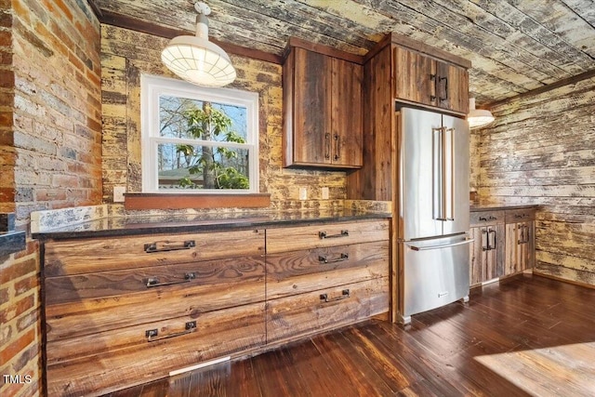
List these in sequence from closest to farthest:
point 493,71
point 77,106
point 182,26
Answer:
1. point 77,106
2. point 182,26
3. point 493,71

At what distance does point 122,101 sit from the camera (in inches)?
71.6

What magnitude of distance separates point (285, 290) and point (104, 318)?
1.02 metres

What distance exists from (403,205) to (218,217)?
1.56 meters

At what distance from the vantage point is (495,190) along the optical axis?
3523 millimetres

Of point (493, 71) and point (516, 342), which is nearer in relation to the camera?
point (516, 342)

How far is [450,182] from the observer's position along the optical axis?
6.91 feet

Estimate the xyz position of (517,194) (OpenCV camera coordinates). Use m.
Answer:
(3.09, -0.05, 3.29)

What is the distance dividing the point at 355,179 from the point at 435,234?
885 millimetres

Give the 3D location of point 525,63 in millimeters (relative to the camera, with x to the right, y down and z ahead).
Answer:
(2440, -1441, 2504)

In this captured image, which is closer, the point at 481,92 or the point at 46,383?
the point at 46,383

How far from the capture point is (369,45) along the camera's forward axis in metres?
2.12

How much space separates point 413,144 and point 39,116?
94.6 inches

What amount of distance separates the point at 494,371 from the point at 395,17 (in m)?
2.51

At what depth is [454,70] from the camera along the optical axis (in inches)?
88.3

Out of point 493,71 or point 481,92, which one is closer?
point 493,71

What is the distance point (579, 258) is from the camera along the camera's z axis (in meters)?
2.77

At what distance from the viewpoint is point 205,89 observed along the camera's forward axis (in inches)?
82.9

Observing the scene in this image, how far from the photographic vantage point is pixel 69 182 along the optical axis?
4.57 feet

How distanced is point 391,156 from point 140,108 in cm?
209

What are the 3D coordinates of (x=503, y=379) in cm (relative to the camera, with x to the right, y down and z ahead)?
(120, 106, 136)

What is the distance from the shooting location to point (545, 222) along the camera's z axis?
3062 mm

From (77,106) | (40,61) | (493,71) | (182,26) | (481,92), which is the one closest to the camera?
(40,61)
